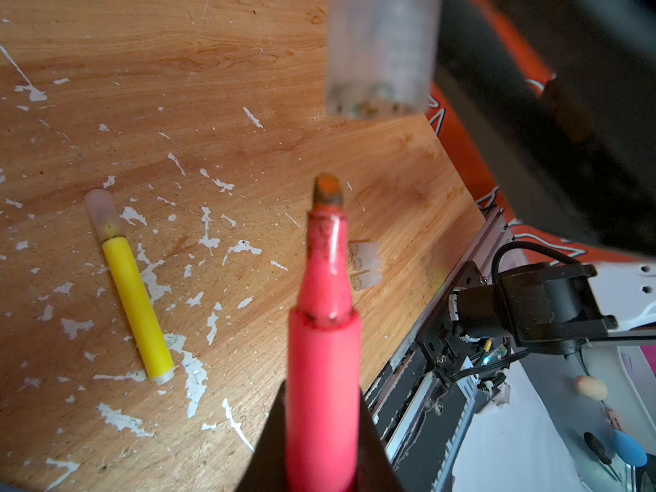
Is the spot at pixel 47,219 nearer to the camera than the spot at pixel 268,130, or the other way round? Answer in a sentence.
Looking at the spot at pixel 268,130 and the spot at pixel 47,219, the camera sits closer to the spot at pixel 47,219.
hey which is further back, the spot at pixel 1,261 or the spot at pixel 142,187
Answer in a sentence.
Ranking the spot at pixel 1,261 and the spot at pixel 142,187 by depth, the farther comes out as the spot at pixel 142,187.
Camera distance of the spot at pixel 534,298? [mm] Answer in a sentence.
Looking through the camera, the spot at pixel 534,298 is about 302 mm away.
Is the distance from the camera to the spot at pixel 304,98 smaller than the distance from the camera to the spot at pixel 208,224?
nope
